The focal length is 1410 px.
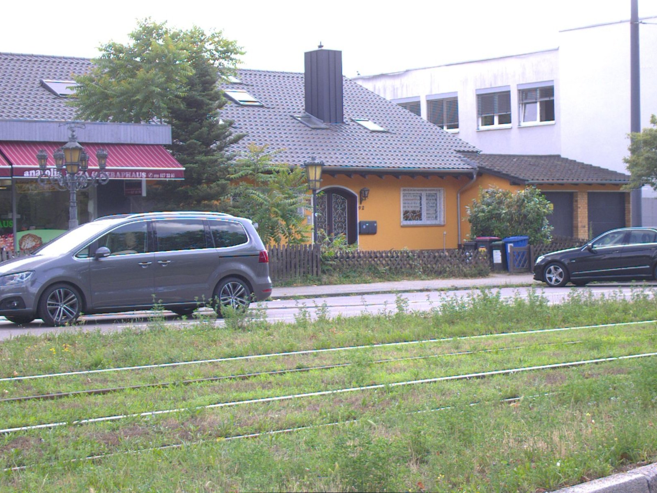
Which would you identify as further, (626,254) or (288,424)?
(626,254)

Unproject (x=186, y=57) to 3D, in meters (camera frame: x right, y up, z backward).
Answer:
(-3.79, 5.01, -37.52)

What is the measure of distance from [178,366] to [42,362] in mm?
1394

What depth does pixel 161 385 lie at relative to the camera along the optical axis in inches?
519

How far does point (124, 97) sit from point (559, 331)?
22.5m

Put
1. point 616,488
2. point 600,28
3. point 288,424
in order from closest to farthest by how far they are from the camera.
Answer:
1. point 616,488
2. point 288,424
3. point 600,28

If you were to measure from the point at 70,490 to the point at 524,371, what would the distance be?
734cm

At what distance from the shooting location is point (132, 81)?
128 feet

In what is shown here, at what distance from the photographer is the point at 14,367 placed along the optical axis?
565 inches

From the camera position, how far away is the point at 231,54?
3934cm

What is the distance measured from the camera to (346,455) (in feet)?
25.9

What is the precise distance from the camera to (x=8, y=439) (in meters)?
9.76

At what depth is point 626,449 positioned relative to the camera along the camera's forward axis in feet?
25.8

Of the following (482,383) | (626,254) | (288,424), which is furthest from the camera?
(626,254)

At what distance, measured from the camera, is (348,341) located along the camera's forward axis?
1677 centimetres

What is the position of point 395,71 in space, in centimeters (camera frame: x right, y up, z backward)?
(318, 822, -6656)

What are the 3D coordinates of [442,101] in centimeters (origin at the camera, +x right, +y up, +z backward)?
(523, 661, -6446)

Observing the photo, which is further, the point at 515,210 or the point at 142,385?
the point at 515,210

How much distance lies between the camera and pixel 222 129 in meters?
38.0

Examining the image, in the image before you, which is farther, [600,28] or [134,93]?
[600,28]

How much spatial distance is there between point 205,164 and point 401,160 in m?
11.5

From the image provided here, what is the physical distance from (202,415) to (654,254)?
81.5 ft

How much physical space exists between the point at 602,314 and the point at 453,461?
12.8 metres
